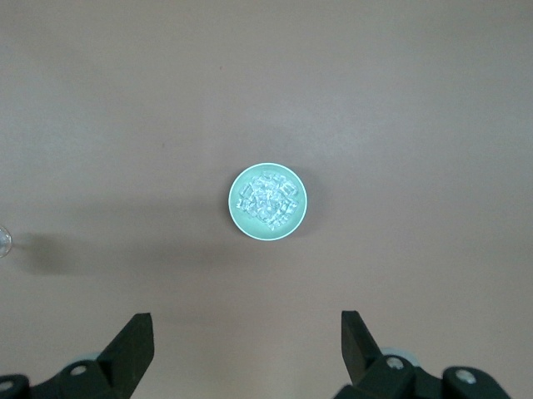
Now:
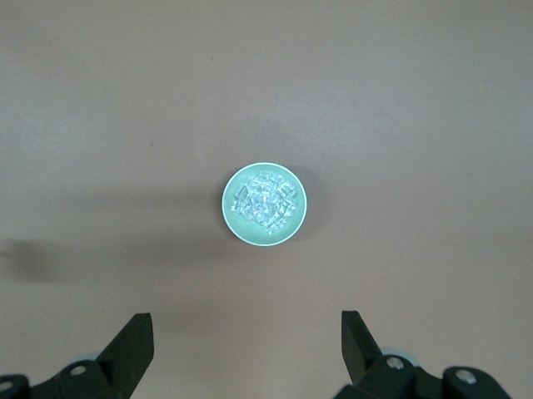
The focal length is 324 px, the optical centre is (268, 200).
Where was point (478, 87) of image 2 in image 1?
[466, 96]
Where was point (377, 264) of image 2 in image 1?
[373, 260]
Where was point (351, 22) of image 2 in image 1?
[349, 35]
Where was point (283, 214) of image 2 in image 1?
[285, 211]
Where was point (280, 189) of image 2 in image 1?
[282, 188]
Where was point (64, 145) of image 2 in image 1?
[81, 145]
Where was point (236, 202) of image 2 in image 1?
[241, 200]
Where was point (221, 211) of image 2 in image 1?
[227, 208]
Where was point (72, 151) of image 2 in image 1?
[88, 151]
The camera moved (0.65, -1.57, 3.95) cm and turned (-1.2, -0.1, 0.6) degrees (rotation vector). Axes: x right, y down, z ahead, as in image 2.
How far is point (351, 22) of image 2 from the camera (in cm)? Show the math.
In image 1: (349, 35)
Lens distortion: small
With the camera's turn undone = (349, 35) rotated by (1.2, 0.1, -0.6) degrees = (349, 25)
Disparity in y = 25 - 22 = 3 px, too small to triangulate
Depth by eye: about 52.3 cm
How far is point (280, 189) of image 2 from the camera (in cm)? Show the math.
In image 1: (282, 188)
Lens distortion: small
With the camera's turn undone = (282, 188) rotated by (1.2, 0.1, -0.6) degrees = (282, 181)
Disparity in y = 181 - 189 = -8 px, too small to triangulate
Depth by eye: about 53.6 cm
